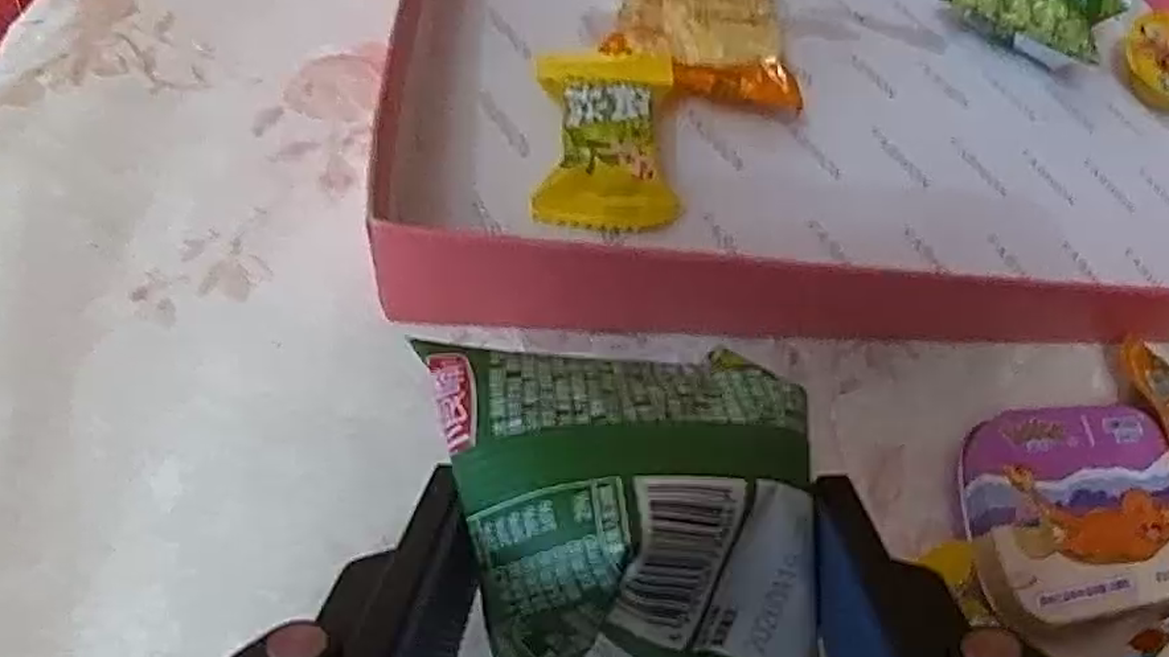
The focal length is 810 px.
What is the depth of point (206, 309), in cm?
15.7
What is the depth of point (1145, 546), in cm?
14.3
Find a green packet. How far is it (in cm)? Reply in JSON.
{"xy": [636, 502], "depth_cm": 9.7}
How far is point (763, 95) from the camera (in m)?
0.201
